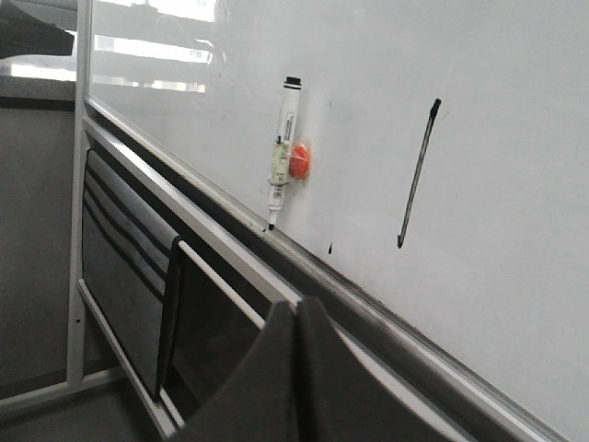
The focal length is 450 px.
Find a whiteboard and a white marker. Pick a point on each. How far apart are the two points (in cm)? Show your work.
Whiteboard: pixel (488, 275), depth ~ 27.5 cm
White marker: pixel (291, 94), depth ~ 37.0 cm
Offset in the image plane ~ 18.1 cm
Depth offset = 37.0 - 27.5 = 9.5 cm
Straight-line distance = sqrt(offset in the image plane**2 + depth offset**2) = sqrt(18.1**2 + 9.5**2) = 20.4 cm
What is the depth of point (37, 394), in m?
1.087
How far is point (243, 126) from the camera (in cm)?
46.4
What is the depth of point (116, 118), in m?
0.725
